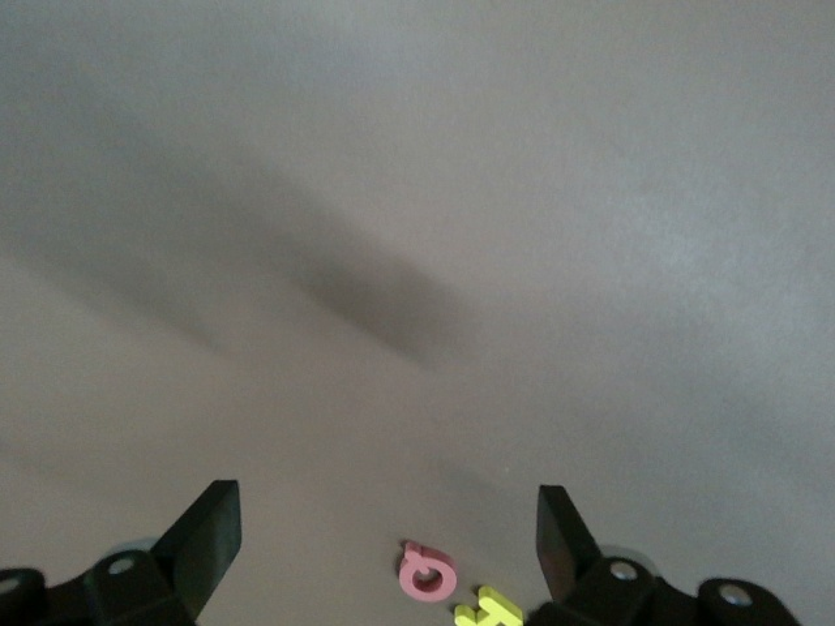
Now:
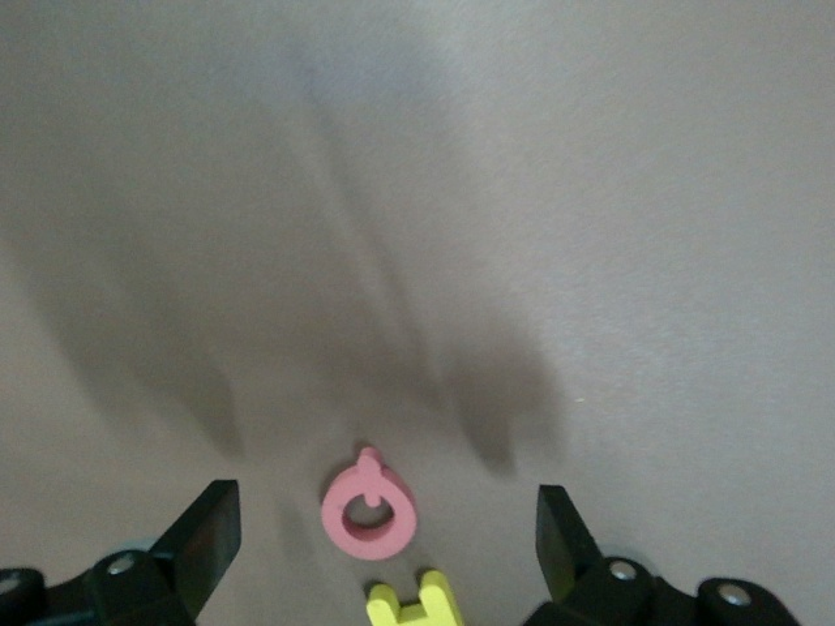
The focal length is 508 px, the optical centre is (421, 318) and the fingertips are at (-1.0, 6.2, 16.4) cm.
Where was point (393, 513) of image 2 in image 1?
[440, 573]
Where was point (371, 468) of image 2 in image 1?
[413, 555]
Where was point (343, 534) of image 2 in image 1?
[418, 592]
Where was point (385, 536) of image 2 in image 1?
[442, 586]
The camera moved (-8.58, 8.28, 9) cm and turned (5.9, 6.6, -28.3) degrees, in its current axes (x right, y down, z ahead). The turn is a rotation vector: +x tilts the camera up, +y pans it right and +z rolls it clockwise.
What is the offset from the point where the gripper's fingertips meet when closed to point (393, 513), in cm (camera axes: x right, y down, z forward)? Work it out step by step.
In image 1: (440, 573)
Lens distortion: small
Corrected for the turn = (440, 573) rotated by (-5.9, -6.6, 28.3) degrees = (237, 607)
Shift in x = 237 − 393 = -156 px
Pixels from centre = 237 − 421 = -184 px
Depth = (focal length × move right − pixels from centre × move ahead) ÷ shift = (508 × (-8.58) − (-184) × 9) ÷ (-156) = (-4358.64 − (-1656)) ÷ (-156) = -2702.64 ÷ (-156) = 17.3 cm
Right of the camera = (x − centre x) × depth ÷ focal length = (393 − 421) × 17.3 ÷ 508 = -1.0 cm
Down from the camera = (y − centre y) × depth ÷ focal length = (513 − 318) × 17.3 ÷ 508 = 6.6 cm
Offset = (right, down, depth) − fingertips = (-1.0, 6.6, 17.3) − (-1.0, 6.2, 16.4) = (0.0, 0.4, 0.9) cm
Between the fingers? maybe
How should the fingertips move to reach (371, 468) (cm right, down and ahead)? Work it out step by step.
In image 1: (413, 555)
Lens distortion: small
Corrected for the turn = (413, 555) rotated by (-5.9, -6.6, 28.3) degrees = (220, 576)
Shift in x = 220 − 371 = -151 px
Pixels from centre = 220 − 421 = -201 px
Depth = (focal length × move right − pixels from centre × move ahead) ÷ shift = (508 × (-8.58) − (-201) × 9) ÷ (-151) = (-4358.64 − (-1809)) ÷ (-151) = -2549.64 ÷ (-151) = 16.9 cm
Right of the camera = (x − centre x) × depth ÷ focal length = (371 − 421) × 16.9 ÷ 508 = -1.7 cm
Down from the camera = (y − centre y) × depth ÷ focal length = (468 − 318) × 16.9 ÷ 508 = 5.0 cm
Offset = (right, down, depth) − fingertips = (-1.7, 5.0, 16.9) − (-1.0, 6.2, 16.4) = (-0.7, -1.2, 0.5) cm
Between the fingers? maybe
